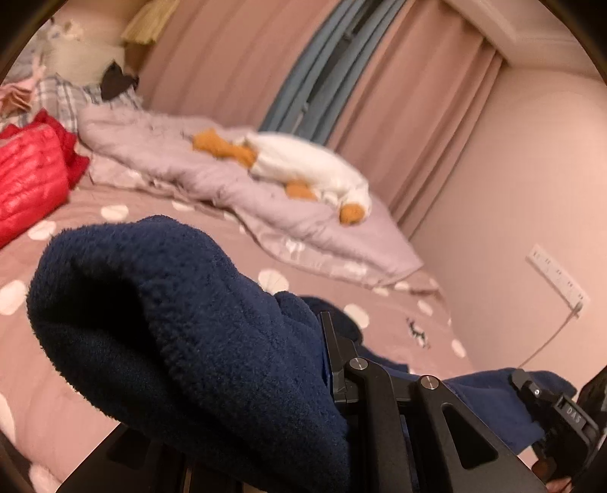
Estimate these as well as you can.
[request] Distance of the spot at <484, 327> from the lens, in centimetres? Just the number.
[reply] 81
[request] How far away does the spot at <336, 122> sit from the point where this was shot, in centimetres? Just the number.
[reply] 116
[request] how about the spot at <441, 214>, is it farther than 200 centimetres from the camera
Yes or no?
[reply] No.
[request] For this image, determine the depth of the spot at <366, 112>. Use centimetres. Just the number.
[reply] 112
